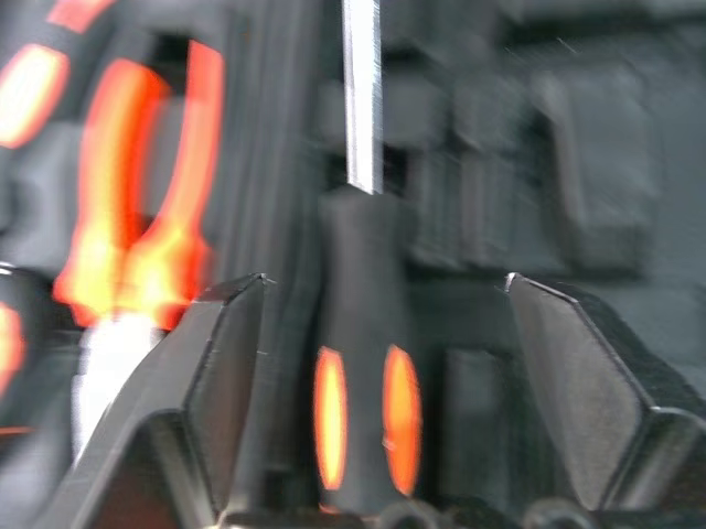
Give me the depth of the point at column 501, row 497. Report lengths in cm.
That's 9.3 cm.
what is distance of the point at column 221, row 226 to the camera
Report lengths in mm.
Its depth is about 115 mm.
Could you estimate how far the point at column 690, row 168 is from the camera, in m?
Looks like 0.109 m.
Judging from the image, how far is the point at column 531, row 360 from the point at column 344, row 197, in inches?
Approximately 2.3 in.
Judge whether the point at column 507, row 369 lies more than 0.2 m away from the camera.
nope
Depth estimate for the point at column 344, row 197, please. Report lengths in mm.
The point at column 344, row 197 sits about 114 mm away.
